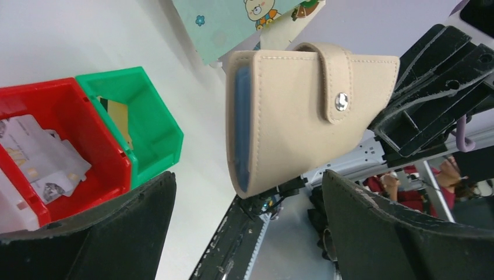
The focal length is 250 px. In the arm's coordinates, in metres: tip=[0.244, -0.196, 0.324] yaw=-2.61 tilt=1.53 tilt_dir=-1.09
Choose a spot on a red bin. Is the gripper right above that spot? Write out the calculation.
Red bin: pixel (41, 163)
Going straight down, the gripper lands at: (247, 172)
Gap right in the image: about -0.068 m
Gap up in the image: about 0.095 m
Image right, in the arm's axes = (cos(yaw), sin(yaw)) = (cos(-2.61), sin(-2.61)) = (-0.862, -0.507)
Image up, in the arm's axes = (-sin(yaw), cos(yaw)) = (0.507, -0.862)
Move = gap right * image right + gap up * image up = -0.068 * (-0.862, -0.507) + 0.095 * (0.507, -0.862) = (0.107, -0.047) m
Target = tip + move = (0.244, -0.196) + (0.107, -0.047) = (0.351, -0.243) m
Distance to move = sqrt(0.107^2 + (-0.047)^2) = 0.117 m
Lined up (within 0.02 m)? 0.117 >= 0.02, so no
